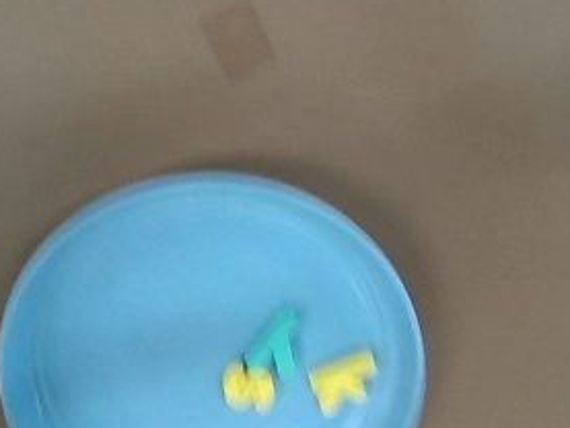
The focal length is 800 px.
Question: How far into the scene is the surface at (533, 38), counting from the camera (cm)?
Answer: 35 cm.

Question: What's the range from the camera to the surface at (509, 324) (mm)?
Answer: 394 mm.

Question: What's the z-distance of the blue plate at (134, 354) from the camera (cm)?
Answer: 38 cm.

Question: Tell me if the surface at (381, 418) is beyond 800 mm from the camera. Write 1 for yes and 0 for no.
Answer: 0

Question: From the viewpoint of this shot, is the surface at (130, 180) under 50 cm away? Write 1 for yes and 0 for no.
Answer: 1

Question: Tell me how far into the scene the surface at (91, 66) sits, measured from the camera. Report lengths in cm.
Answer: 35 cm.

